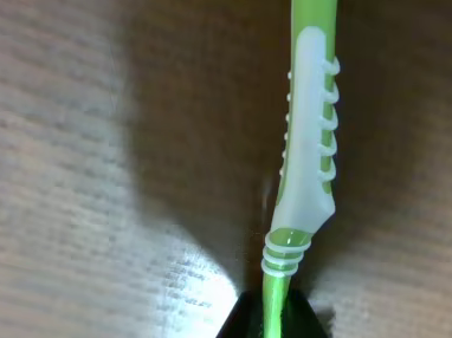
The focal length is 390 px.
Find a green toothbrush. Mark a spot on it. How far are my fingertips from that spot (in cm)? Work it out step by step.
Where the fingertips would meet: pixel (259, 309), depth ≈ 9.5 cm
Green toothbrush: pixel (303, 209), depth ≈ 8.0 cm
Ahead = object depth - fingertip depth = 8.0 - 9.5 = -1.5 cm
Right of the fingertips ≈ 0.9 cm
Down from the fingertips ≈ -2.6 cm
Distance = √(ahead² + right² + down²) = √((-1.5)² + 0.9² + (-2.6)²) = 3.1 cm
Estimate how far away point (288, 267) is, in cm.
8.7
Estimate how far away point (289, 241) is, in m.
0.08
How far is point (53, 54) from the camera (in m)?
0.07
